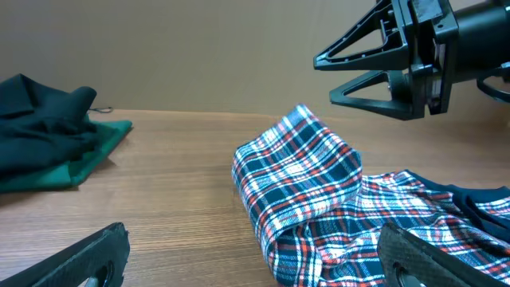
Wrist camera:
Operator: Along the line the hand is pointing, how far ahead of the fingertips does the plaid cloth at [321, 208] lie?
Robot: 14.6 cm
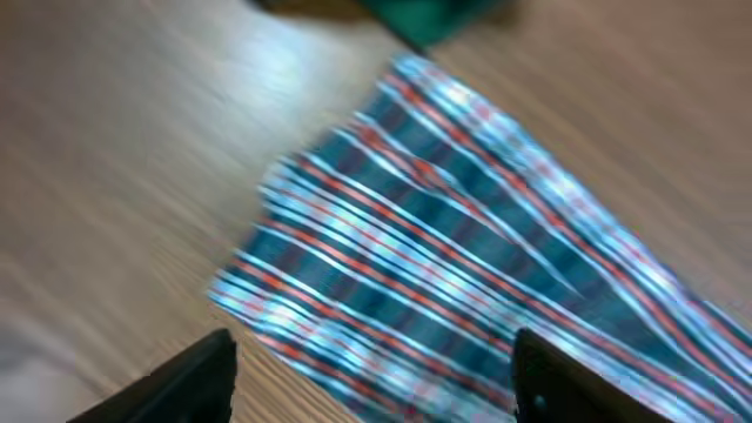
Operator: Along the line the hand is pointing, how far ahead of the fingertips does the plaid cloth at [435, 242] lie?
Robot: 16.2 cm
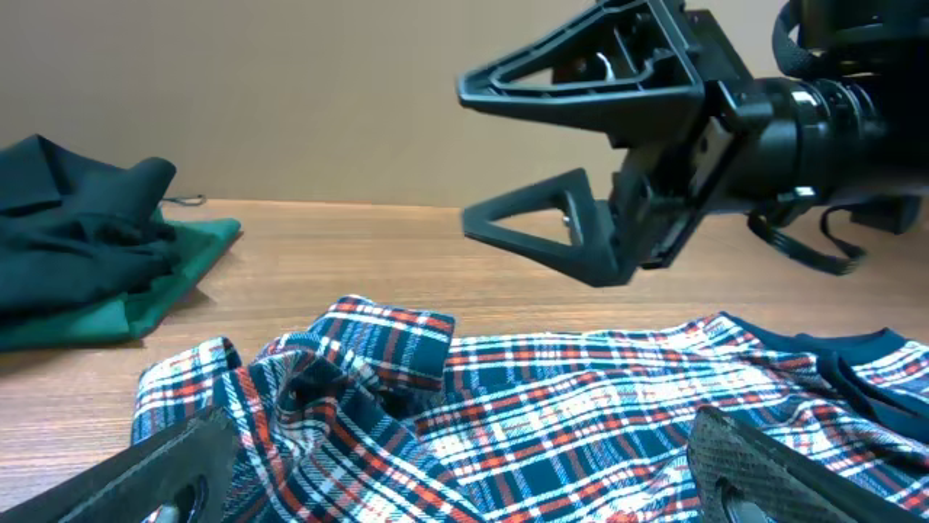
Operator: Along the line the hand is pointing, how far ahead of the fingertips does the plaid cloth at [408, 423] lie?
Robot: 15.1 cm
